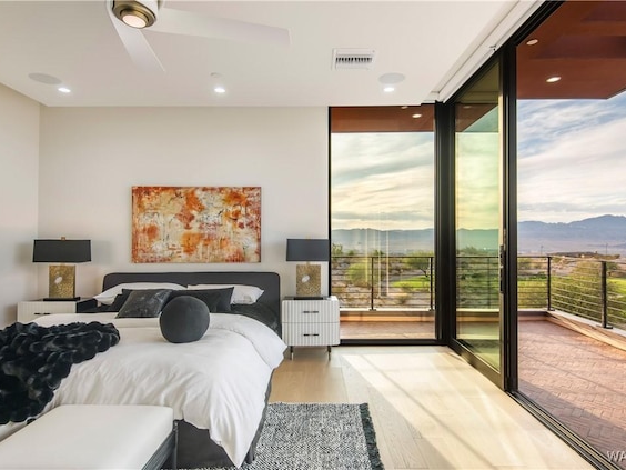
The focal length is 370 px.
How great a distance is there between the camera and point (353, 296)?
447 centimetres

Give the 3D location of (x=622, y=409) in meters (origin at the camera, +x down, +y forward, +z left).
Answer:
(1.23, 2.58, -2.19)

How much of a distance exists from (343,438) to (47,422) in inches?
63.0

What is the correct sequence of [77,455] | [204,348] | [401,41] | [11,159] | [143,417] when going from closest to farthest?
[77,455]
[143,417]
[204,348]
[401,41]
[11,159]

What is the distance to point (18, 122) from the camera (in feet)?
13.3

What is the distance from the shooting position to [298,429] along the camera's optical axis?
2.41 m

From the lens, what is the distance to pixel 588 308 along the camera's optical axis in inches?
148

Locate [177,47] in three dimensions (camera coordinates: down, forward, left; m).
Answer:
(-1.44, 2.81, 1.04)

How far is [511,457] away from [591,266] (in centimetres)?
220

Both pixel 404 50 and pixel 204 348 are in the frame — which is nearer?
pixel 204 348

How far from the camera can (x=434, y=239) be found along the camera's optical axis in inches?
173

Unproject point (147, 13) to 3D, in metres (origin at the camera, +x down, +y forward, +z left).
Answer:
(-1.18, 1.95, 0.88)

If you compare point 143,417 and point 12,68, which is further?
point 12,68

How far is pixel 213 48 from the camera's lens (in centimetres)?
282

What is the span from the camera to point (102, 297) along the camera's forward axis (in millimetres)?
3727

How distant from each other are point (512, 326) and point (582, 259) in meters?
1.10

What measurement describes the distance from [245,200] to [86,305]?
2.02 meters

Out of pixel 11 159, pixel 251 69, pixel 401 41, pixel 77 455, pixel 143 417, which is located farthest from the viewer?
pixel 11 159

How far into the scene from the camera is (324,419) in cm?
254

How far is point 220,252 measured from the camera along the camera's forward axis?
4.27 meters

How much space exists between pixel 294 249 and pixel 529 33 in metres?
2.73

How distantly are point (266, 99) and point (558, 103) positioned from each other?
9.27 feet
